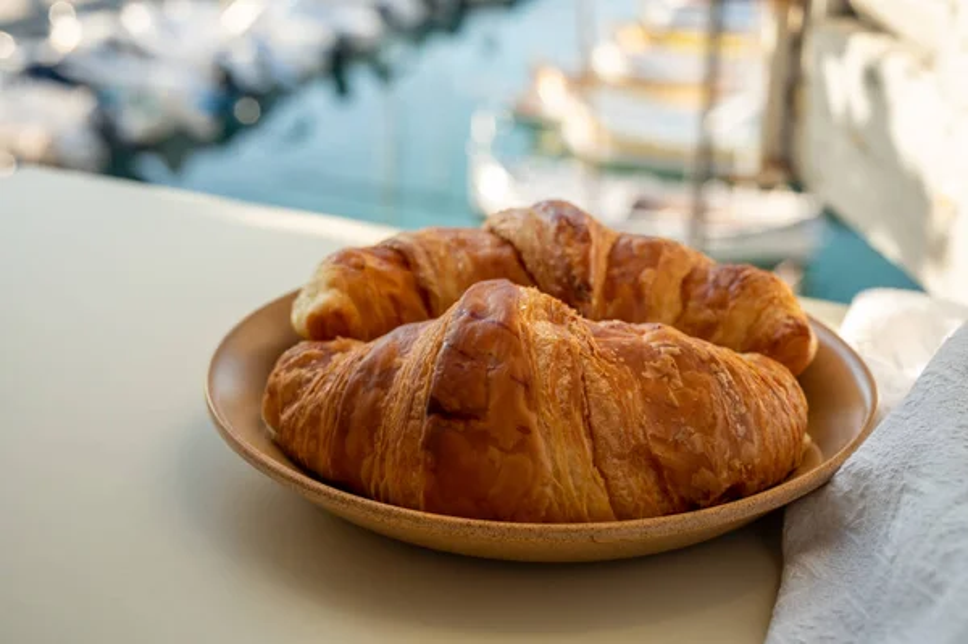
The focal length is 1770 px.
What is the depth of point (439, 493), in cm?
50.9
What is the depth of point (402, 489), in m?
0.515
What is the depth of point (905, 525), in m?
0.495
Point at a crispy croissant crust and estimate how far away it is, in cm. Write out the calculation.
Pixel: (534, 415)
Edge pixels: (263, 401), (805, 425)
Apparent size = √((805 - 263)² + (425 - 401)²) = 543 px
Physical size ≈ 15.9 cm
Depth = focal length × physical size / apparent size = 1770 × 15.9 / 543 = 51.8 cm
